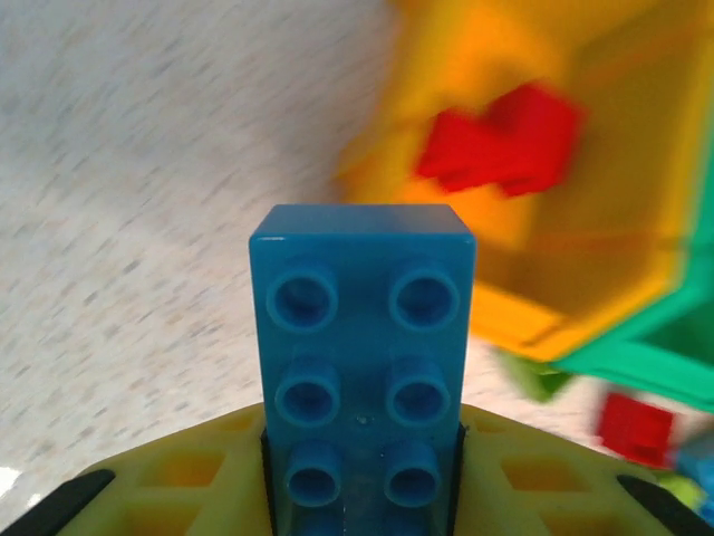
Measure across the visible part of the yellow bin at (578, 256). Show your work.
True size ~ 14.3 cm
Edge pixels: (338, 180), (702, 180)
Size in the image = 702 - 338 = 364 px
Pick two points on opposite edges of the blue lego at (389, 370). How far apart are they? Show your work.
True size ~ 3.3 cm
Edge pixels: (261, 370), (462, 370)
Size in the image = 462 - 261 = 201 px
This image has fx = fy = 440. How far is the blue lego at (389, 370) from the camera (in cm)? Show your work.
Distance = focal length * true size / size in the image = 440 * 3.3 / 201 = 7.2 cm
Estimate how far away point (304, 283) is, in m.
0.067
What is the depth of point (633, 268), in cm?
16.8
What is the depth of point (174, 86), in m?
0.178
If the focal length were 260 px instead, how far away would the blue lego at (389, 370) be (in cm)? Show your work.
Distance = focal length * true size / size in the image = 260 * 3.3 / 201 = 4.3 cm
